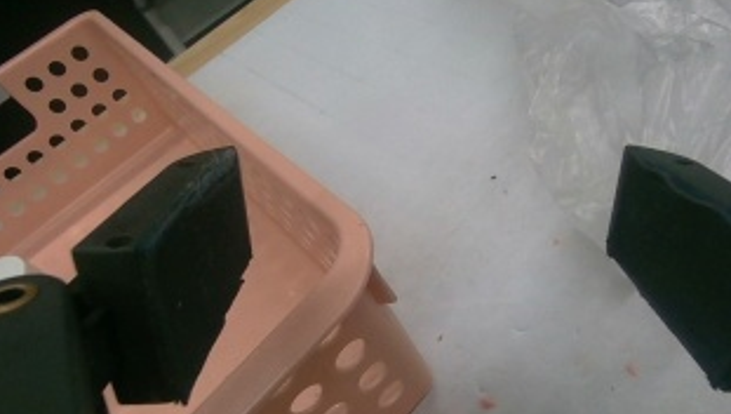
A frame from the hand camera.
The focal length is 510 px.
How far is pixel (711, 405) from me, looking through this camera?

136mm

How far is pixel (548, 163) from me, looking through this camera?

212mm

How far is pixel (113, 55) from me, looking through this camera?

313mm

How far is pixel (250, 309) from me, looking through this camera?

225mm

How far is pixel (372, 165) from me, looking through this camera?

256mm

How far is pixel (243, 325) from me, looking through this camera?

221mm

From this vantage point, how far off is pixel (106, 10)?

1486mm

